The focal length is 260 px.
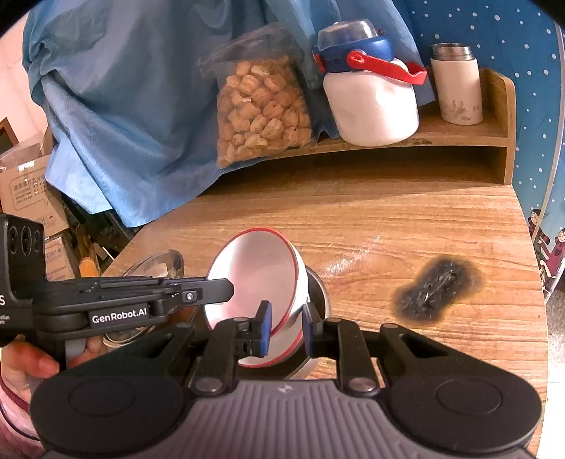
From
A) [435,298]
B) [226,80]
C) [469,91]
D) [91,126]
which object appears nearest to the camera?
[435,298]

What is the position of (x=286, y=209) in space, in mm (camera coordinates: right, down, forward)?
(1, -51, 375)

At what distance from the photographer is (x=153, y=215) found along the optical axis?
0.542m

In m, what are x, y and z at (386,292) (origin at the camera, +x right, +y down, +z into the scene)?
(0.089, 0.042, 0.219)

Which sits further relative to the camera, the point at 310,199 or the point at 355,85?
the point at 310,199

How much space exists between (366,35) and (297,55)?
137 millimetres

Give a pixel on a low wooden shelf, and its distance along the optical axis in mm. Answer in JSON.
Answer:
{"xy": [459, 134], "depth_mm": 243}

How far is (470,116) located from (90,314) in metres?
0.410

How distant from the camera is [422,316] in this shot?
18.7cm

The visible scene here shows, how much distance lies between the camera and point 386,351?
0.242ft

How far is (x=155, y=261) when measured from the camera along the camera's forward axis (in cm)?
35.4

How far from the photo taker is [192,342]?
0.253ft

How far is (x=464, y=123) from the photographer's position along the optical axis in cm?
24.9

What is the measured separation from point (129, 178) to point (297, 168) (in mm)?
371

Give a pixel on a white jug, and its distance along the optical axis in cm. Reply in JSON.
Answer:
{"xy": [371, 102], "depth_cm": 24.0}

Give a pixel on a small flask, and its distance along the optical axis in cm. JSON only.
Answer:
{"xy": [456, 85], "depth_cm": 22.2}

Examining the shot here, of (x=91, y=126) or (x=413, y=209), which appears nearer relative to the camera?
(x=413, y=209)

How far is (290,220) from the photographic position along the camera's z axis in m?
0.352

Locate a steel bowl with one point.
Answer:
(318, 293)

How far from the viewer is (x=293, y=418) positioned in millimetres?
43

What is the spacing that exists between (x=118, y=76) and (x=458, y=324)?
596mm
